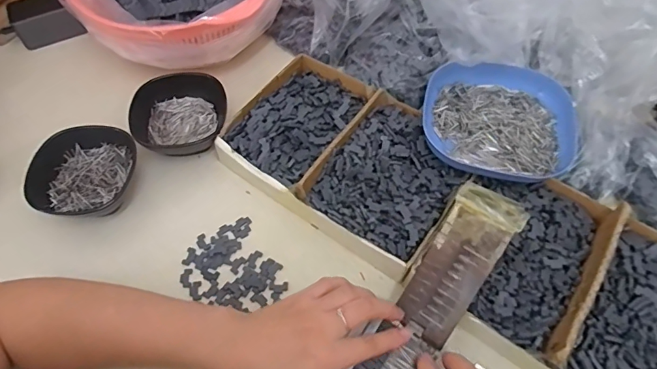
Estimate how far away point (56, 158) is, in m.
0.460
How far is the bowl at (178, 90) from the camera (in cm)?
52.3
